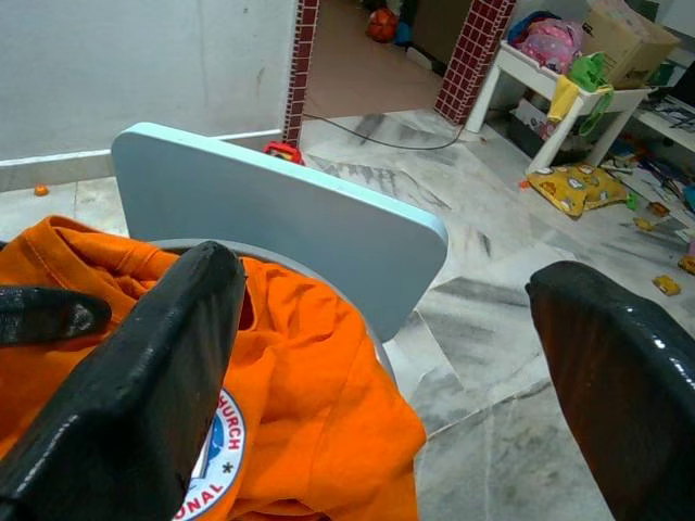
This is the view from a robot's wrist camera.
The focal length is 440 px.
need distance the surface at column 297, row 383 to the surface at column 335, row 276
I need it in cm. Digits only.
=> 22.5
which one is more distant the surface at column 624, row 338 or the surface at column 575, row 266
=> surface at column 575, row 266
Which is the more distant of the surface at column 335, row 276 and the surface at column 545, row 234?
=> surface at column 545, row 234
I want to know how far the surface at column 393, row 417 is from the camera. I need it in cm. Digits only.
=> 29.0
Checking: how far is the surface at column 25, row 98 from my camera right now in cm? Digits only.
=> 108.0
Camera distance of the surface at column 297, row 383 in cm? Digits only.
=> 27.8
